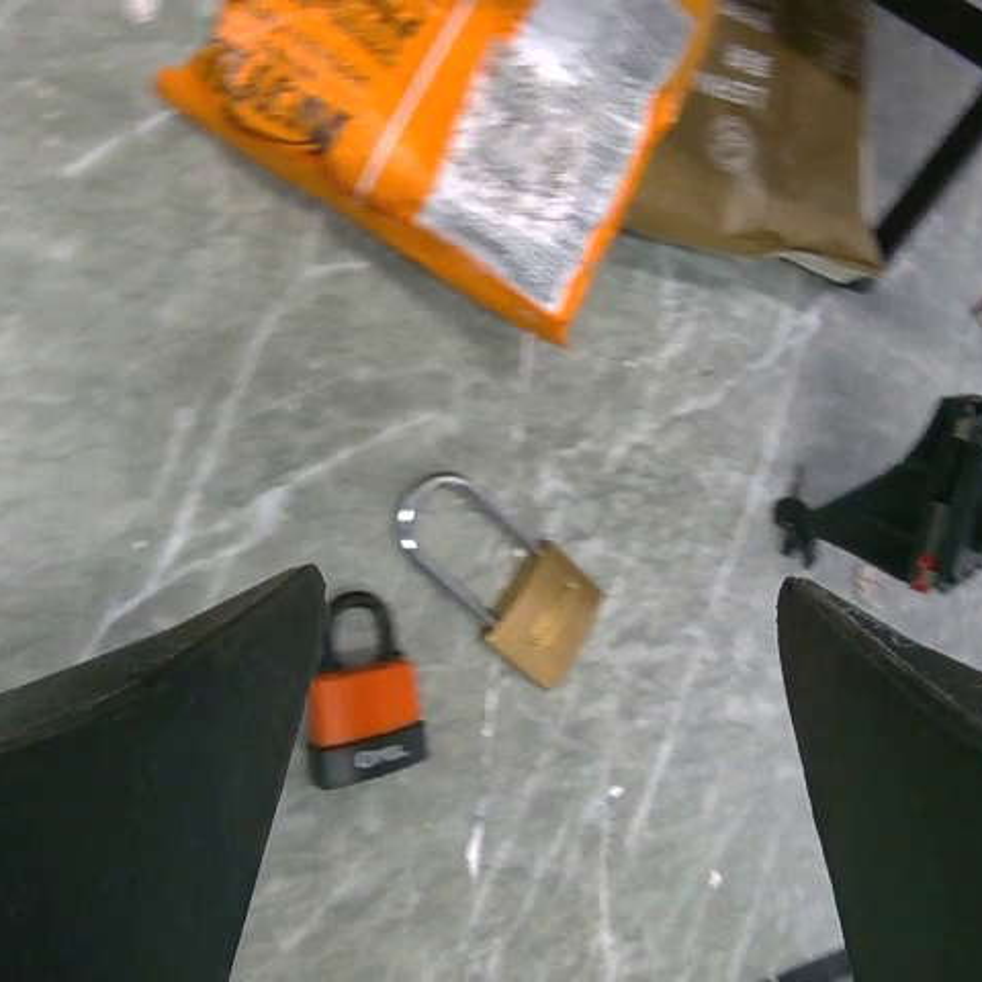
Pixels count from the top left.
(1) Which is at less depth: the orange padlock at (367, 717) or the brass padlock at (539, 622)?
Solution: Between the orange padlock at (367, 717) and the brass padlock at (539, 622), the one more in the foreground is the orange padlock.
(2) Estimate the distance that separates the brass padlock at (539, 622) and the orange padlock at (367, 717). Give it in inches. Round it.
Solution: Straight-line distance, the brass padlock at (539, 622) to the orange padlock at (367, 717): 4in.
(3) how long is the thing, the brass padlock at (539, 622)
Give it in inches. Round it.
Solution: In the real world, the longest dimension of the brass padlock at (539, 622) is about 4in.
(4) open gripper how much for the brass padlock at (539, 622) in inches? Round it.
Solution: The brass padlock at (539, 622) is approximately 2in in width.
